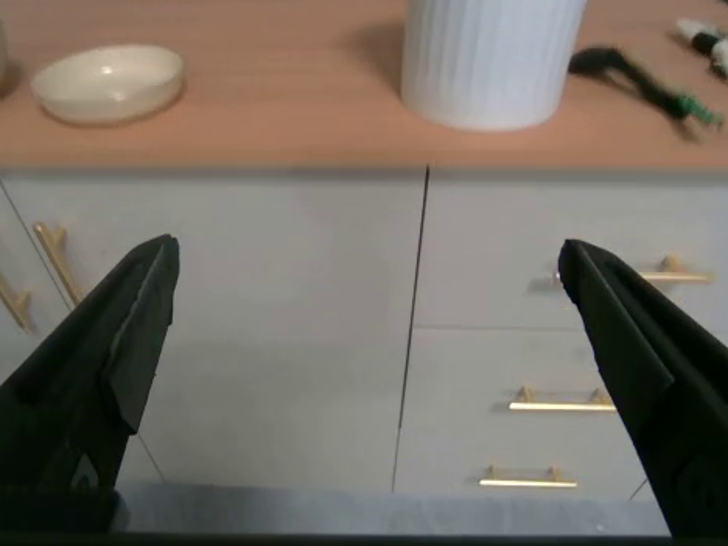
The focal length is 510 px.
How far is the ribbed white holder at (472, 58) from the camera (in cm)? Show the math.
Physical span ~ 12.9 cm
Edges: (403, 58), (570, 58)
Span in pixels = 570 - 403 = 167 px
Depth = focal length * physical span / span in pixels = 510 * 12.9 / 167 = 39.4 cm
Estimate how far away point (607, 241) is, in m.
0.460
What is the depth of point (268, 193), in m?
0.443
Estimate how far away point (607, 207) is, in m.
0.433
